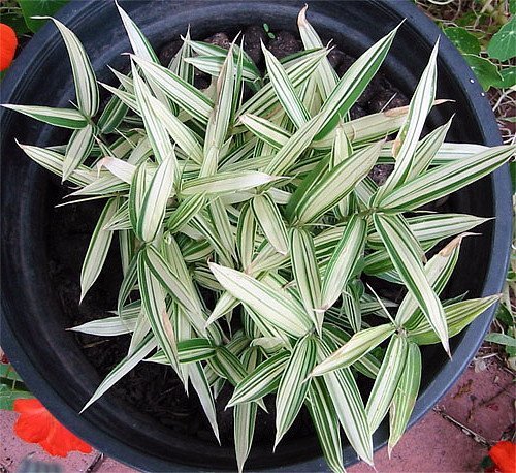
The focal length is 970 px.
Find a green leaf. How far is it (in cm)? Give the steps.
Location: (412, 271)
Opposite edges: (383, 214), (449, 352)
Size in the image = √((449 − 383)² + (352 − 214)²) = 153 px
True size ≈ 8.9 cm
Distance = focal length × true size ÷ size in the image = 970 × 8.9 ÷ 153 = 56.4 cm
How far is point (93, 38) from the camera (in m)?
0.71
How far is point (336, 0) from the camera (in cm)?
70.6
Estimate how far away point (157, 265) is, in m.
0.59
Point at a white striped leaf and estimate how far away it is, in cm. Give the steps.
Location: (412, 128)
Opposite edges: (379, 200), (437, 41)
Size in the image = √((437 − 379)² + (200 − 41)²) = 169 px
True size ≈ 10.1 cm
Distance = focal length × true size ÷ size in the image = 970 × 10.1 ÷ 169 = 58.0 cm
